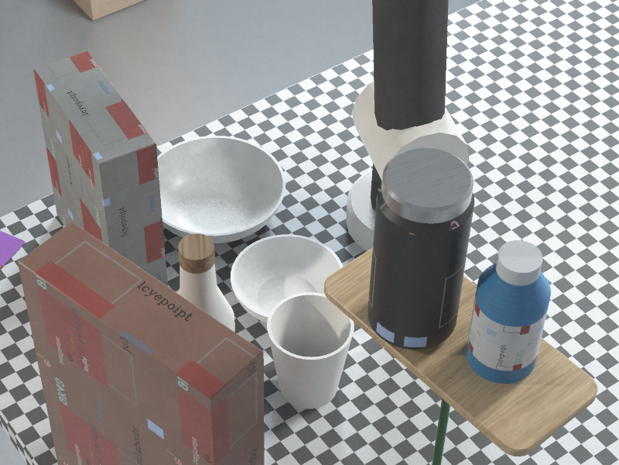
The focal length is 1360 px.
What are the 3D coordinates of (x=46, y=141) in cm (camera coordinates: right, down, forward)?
(-26.9, -9.3, 139.4)

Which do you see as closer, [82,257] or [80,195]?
[82,257]

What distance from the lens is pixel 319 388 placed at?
4.183ft

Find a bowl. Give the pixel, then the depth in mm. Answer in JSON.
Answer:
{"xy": [219, 187], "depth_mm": 1502}

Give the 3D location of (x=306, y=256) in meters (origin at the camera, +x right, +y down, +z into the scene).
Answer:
(-0.004, 0.025, 1.414)

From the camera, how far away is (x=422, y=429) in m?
1.29

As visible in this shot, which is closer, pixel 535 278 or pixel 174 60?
pixel 535 278

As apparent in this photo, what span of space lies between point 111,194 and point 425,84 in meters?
0.31

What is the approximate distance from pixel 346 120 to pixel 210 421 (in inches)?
27.01

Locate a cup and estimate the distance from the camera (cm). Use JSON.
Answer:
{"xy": [309, 337], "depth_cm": 131.7}

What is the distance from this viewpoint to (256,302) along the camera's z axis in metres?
1.39

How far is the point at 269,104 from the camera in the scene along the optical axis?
160.6cm

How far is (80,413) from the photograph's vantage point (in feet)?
3.68

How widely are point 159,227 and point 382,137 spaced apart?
0.24m

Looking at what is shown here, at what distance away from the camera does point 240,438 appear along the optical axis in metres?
1.02

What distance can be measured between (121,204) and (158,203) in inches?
1.60

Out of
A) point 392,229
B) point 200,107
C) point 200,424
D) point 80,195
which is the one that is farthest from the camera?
point 200,107

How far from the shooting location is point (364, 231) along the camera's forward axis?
1425 millimetres

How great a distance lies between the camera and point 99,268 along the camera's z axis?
1028 mm
